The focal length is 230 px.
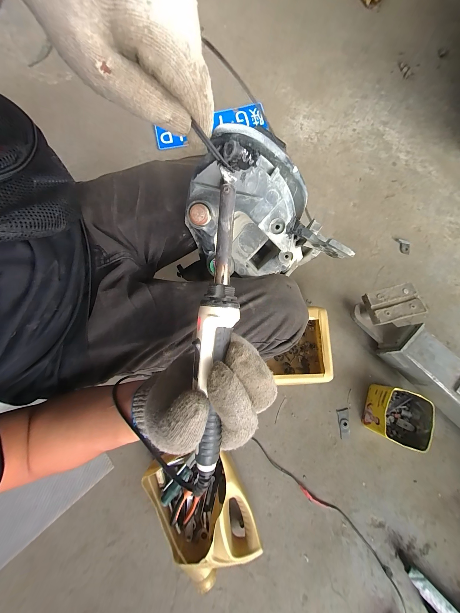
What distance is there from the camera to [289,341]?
1.074ft

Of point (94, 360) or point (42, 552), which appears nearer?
point (94, 360)

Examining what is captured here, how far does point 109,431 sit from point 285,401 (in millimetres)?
542

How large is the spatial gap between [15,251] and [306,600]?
97.8cm

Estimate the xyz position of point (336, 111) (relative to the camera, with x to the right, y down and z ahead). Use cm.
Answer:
(42.8, -78.2, 90.1)

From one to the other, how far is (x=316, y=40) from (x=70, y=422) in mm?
1619

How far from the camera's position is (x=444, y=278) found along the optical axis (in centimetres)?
74.8

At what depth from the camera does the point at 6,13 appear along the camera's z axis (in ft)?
3.17

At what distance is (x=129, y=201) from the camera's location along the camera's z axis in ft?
1.06

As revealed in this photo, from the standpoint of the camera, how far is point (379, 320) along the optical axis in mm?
540

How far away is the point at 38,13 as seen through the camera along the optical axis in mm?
125

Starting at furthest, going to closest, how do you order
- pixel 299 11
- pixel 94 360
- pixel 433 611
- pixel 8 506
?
1. pixel 299 11
2. pixel 8 506
3. pixel 433 611
4. pixel 94 360

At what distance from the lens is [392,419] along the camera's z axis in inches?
24.83

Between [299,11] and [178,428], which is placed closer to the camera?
[178,428]

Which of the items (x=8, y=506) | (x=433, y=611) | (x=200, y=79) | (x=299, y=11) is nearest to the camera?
(x=200, y=79)

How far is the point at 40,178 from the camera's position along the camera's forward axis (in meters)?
0.26

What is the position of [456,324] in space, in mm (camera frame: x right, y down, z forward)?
(712, 56, 707)

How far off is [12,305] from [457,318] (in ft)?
3.49

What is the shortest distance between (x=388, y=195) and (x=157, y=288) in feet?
3.04

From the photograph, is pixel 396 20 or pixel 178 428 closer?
pixel 178 428

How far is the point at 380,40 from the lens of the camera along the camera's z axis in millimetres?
967

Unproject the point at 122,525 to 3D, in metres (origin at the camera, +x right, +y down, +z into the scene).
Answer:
(-0.299, 0.607, 0.623)

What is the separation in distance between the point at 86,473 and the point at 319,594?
694mm
